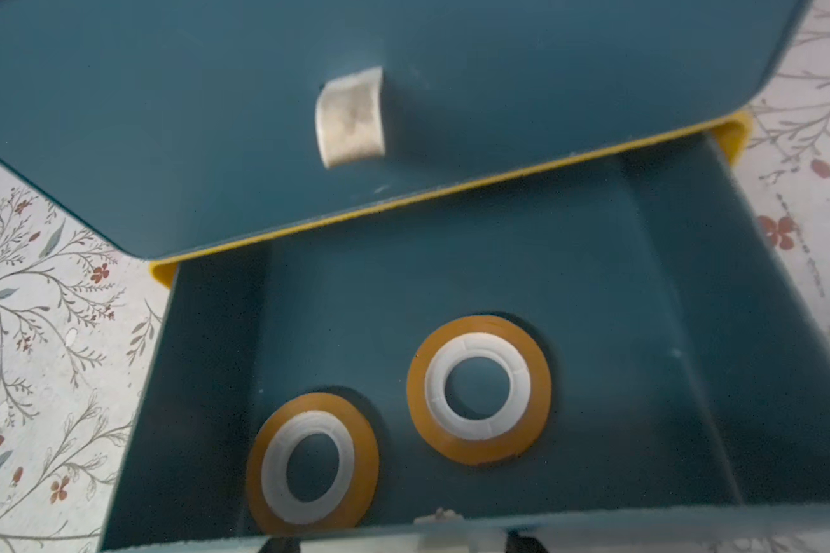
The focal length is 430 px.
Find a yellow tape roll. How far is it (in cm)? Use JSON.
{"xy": [471, 441], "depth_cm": 16.1}
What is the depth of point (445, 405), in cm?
16.9
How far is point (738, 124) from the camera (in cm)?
11.3
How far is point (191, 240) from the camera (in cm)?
13.8
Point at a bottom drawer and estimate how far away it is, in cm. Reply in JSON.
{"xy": [708, 433], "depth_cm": 14.4}
